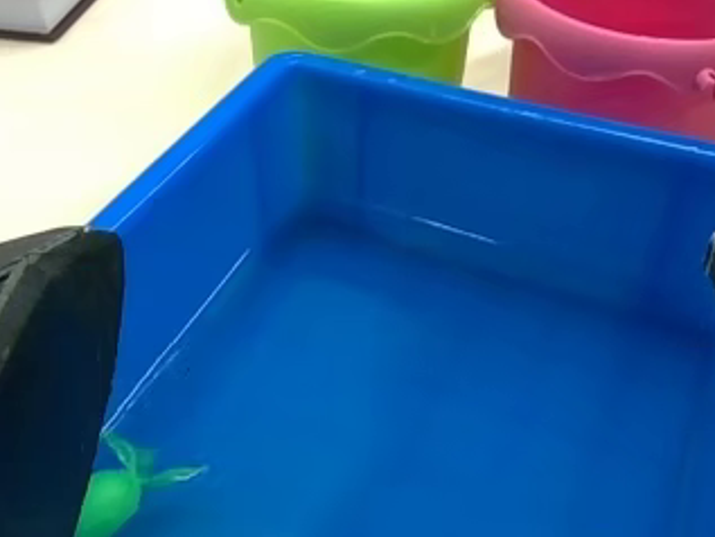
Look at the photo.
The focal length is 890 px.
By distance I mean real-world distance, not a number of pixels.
[request] From the spot at (14, 280), how far is the spot at (517, 195)?
[reply] 261 mm
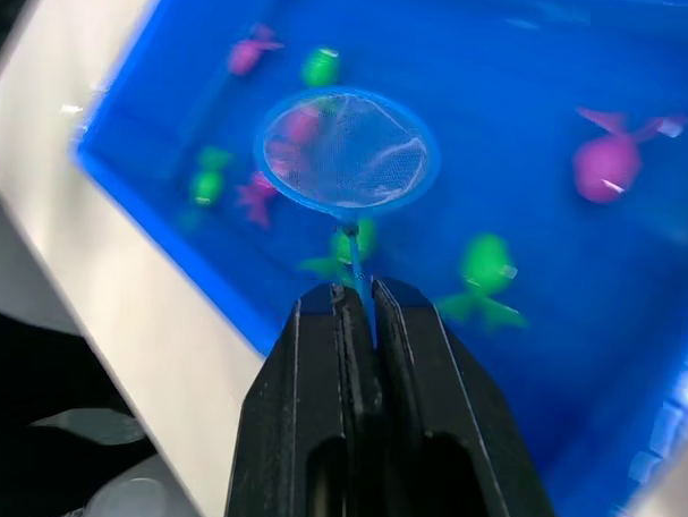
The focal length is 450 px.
[request] From the spot at (459, 320), how far is the spot at (278, 160)?
[reply] 97 mm
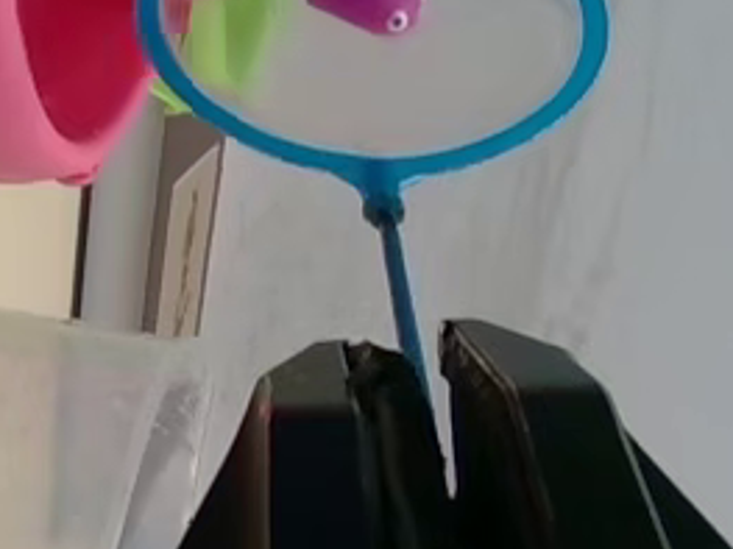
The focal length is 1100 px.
[request] From the spot at (57, 374), how far is the spot at (581, 419)?
[reply] 148 mm
